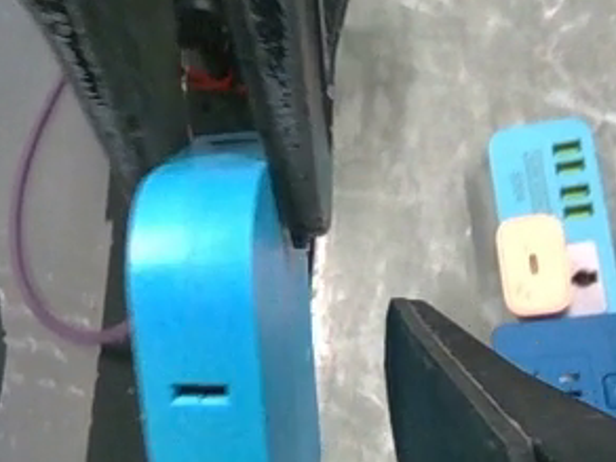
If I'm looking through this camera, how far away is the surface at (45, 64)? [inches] That's 22.3 inches.
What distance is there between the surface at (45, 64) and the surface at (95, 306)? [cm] Around 16.2 centimetres, point to point.
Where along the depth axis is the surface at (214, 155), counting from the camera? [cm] Looks like 12.7 centimetres.
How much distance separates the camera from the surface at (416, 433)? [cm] Around 12.5 centimetres.
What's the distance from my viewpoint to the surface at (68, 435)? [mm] The surface at (68, 435) sits about 511 millimetres away.
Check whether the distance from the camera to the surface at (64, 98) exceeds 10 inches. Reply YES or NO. YES
